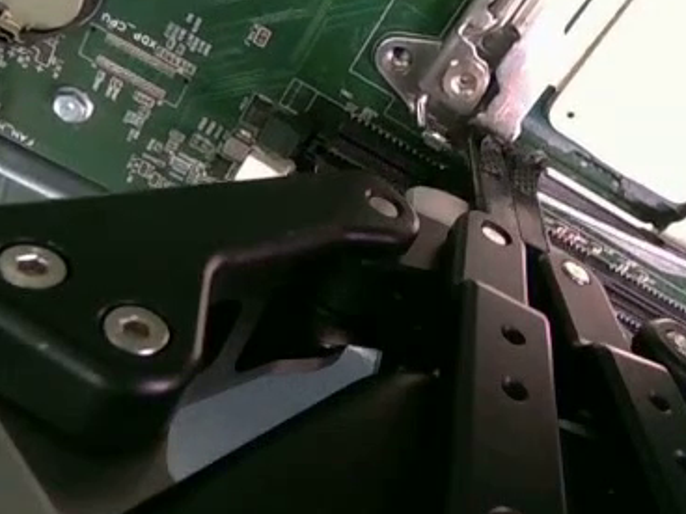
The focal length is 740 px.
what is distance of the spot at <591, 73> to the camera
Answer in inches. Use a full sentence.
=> Relative to the camera, the spot at <591, 73> sits at a depth of 5.3 in.
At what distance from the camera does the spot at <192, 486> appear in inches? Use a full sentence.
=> Relative to the camera, the spot at <192, 486> sits at a depth of 2.8 in.
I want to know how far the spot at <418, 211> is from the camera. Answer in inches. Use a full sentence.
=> Relative to the camera, the spot at <418, 211> sits at a depth of 4.9 in.
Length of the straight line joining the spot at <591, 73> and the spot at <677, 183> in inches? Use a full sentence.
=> The spot at <591, 73> and the spot at <677, 183> are 1.2 in apart.
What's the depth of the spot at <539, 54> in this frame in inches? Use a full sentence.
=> Along the camera's viewing axis, the spot at <539, 54> is 5.3 in out.
